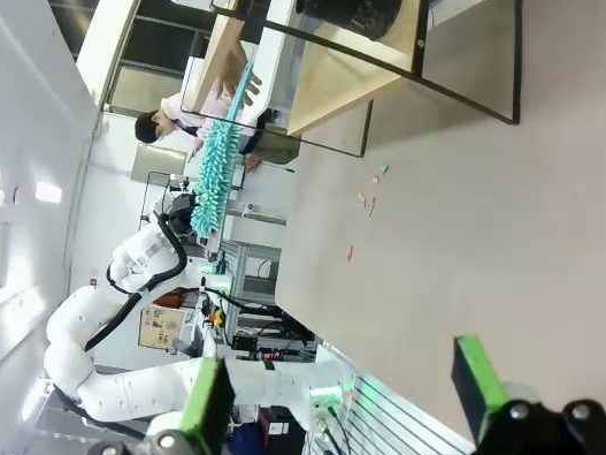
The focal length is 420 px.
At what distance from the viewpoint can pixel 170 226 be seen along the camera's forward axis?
1.045m

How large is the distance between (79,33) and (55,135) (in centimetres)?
247.3

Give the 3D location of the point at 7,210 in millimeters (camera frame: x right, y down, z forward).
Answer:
(-2600, -150, 2998)

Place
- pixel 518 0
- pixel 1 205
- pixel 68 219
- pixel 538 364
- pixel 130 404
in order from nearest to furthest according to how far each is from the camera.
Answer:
1. pixel 538 364
2. pixel 518 0
3. pixel 130 404
4. pixel 1 205
5. pixel 68 219

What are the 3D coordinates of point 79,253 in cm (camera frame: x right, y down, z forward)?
(-344.8, 40.2, 577.2)

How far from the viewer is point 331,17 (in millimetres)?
437

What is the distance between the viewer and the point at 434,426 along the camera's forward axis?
66.5cm

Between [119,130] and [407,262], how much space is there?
627.7 cm

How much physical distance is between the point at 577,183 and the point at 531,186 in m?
0.063

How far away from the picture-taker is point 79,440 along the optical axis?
12.653 feet

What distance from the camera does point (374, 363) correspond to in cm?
64.7

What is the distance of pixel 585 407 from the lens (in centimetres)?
8.3

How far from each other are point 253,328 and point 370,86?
2.318 meters

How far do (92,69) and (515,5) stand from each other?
6.463 m

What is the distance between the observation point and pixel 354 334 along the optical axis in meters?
0.719

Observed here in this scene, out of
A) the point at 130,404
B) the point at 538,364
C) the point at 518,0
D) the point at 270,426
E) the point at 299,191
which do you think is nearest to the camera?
the point at 538,364

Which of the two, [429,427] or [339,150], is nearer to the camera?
[429,427]

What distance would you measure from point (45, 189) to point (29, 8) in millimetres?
2247

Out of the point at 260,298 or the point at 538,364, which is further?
the point at 260,298

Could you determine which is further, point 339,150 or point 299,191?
point 299,191

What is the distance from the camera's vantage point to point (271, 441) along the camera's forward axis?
213.7 cm

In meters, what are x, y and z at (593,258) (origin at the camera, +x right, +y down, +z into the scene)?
(0.270, 0.029, 0.319)

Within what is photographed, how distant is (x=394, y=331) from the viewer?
610 millimetres
